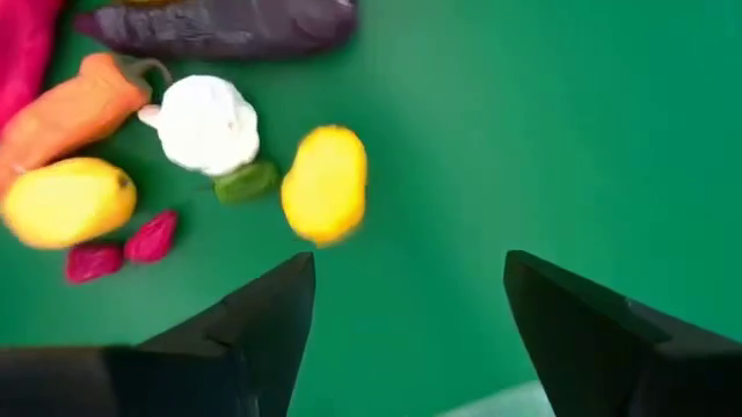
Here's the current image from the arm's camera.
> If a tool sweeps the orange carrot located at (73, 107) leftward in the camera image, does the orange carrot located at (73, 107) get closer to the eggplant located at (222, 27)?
no
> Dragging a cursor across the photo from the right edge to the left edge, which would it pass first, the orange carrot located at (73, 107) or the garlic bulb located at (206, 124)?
the garlic bulb
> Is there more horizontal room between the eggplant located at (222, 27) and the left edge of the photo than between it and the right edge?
no
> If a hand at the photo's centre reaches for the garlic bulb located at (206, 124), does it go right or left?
left
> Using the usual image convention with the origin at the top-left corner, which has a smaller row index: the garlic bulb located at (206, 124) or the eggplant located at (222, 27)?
the eggplant
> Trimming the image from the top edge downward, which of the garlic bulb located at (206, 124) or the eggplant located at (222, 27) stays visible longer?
the garlic bulb
